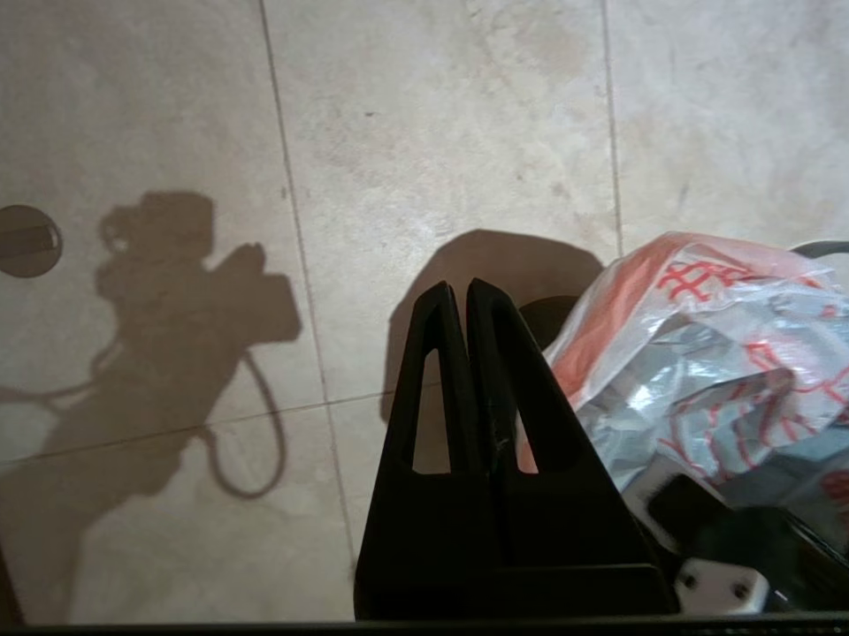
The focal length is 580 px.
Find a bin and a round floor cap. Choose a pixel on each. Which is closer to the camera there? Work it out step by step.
Bin: at (546, 316), depth ≈ 56.1 cm
Round floor cap: at (20, 241), depth ≈ 47.4 cm
Depths: 47.4 < 56.1
Answer: round floor cap
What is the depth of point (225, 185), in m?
0.499
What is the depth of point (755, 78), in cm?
56.5
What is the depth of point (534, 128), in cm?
53.8
